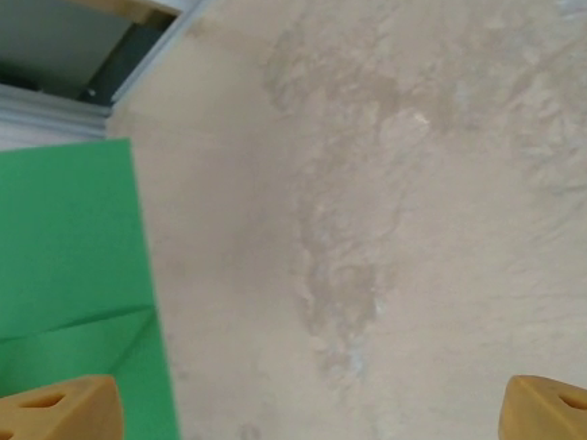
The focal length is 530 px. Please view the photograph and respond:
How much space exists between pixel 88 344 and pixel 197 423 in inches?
10.94

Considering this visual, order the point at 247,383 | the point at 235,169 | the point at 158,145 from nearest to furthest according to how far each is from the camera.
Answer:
the point at 247,383 → the point at 235,169 → the point at 158,145

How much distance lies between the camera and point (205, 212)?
0.553m

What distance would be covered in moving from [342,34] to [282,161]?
11.4cm

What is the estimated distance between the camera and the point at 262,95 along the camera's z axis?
0.484 metres

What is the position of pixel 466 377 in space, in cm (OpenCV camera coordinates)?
(9.5, 8.6, 29.0)

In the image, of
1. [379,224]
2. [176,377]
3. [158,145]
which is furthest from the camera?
[158,145]

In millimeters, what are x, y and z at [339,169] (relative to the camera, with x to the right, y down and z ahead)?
(34, -37, 390)

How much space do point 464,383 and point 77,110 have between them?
30.77 inches

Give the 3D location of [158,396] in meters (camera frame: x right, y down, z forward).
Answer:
(-0.074, 0.097, 0.297)

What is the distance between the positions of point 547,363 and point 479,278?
55 millimetres

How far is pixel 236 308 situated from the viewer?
487 mm

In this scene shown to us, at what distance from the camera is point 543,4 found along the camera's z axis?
0.270 meters

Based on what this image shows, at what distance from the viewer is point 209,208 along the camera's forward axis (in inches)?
21.58

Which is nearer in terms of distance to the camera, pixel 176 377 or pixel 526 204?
pixel 526 204

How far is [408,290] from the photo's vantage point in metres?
0.328

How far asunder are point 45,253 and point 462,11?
0.900 feet

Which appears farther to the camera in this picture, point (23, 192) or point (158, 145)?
point (158, 145)

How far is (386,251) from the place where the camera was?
34.5cm

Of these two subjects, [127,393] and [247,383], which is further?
[247,383]

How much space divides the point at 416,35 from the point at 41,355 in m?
0.289

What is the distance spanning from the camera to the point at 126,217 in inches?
11.99

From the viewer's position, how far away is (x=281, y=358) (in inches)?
16.79
